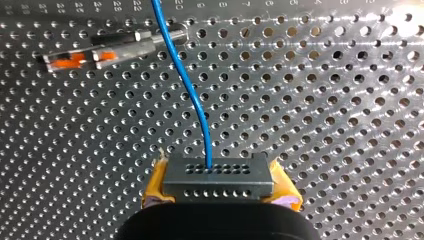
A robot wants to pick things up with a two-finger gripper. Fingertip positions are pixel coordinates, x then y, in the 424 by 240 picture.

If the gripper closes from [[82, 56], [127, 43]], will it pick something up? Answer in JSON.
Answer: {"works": false, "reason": "too_narrow"}

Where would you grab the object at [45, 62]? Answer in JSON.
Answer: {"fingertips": [[98, 19], [109, 81]]}

